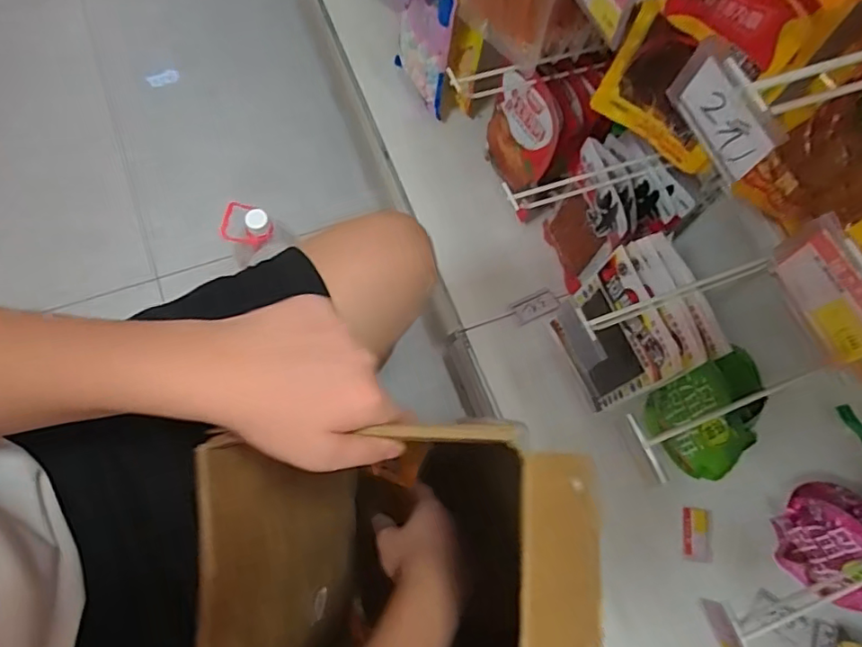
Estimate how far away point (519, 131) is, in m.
0.865
